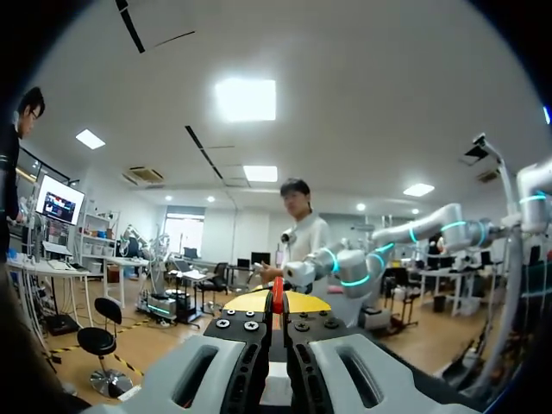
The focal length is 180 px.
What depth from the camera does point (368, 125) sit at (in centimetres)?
190.0

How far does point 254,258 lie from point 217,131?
3.34 m

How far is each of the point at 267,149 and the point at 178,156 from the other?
1.58 meters

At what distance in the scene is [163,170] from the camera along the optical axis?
3.17m

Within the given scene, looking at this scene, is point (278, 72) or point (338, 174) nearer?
point (278, 72)

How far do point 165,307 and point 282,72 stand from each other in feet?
10.30

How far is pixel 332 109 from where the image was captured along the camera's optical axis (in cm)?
175.5

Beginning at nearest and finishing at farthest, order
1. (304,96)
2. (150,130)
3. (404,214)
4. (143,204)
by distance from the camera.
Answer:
(304,96) < (150,130) < (143,204) < (404,214)

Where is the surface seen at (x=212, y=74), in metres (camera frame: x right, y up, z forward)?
(-0.635, 1.307, 1.268)

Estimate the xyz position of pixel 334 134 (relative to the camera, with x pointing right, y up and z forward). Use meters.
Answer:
(0.720, 1.040, 2.203)

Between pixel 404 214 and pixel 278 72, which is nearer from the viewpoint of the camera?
pixel 278 72

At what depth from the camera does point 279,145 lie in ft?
8.25

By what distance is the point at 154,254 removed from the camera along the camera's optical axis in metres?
2.44

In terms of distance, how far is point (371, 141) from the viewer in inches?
86.50

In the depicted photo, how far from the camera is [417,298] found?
3.06 meters

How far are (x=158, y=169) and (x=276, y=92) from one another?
9.625 ft

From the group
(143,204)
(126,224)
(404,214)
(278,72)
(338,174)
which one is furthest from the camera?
(404,214)

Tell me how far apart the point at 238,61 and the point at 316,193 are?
3.41 meters

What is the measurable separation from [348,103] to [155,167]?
3545mm

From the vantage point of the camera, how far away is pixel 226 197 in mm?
4519

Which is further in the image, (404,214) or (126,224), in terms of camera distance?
(404,214)

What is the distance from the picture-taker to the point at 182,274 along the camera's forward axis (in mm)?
2095

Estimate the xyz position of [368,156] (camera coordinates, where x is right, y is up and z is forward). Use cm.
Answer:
(142.1, 90.8, 259.1)
